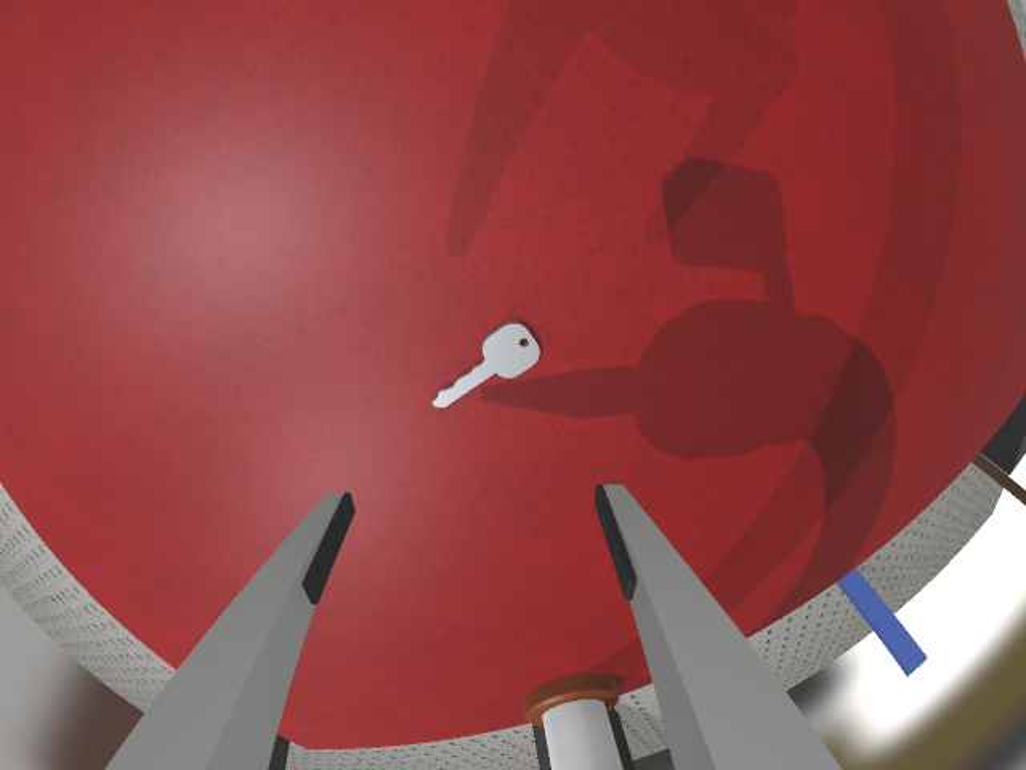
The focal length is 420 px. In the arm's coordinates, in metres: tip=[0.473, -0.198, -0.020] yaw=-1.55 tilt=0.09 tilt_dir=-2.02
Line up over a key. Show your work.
Key: pixel (496, 360)
Spot straight below the gripper: (465, 385)
Error right in the image ≈ 0.013 m
Error up in the image ≈ 0.011 m
Image right, in the arm's axes = (cos(yaw), sin(yaw)) = (cos(-1.55), sin(-1.55)) = (0.021, -1.000)
Image up, in the arm's axes = (-sin(yaw), cos(yaw)) = (1.000, 0.021)
Move = error right · image right + error up · image up = 0.013 · (0.021, -1.000) + 0.011 · (1.000, 0.021) = (0.011, -0.013) m
Goal = tip + move = (0.473, -0.198) + (0.011, -0.013) = (0.484, -0.211) m
Length of the move = √(0.011² + (-0.013)²) = 0.017 m
Lined up to begin with (within 0.02 m)? 0.017 < 0.02, so yes
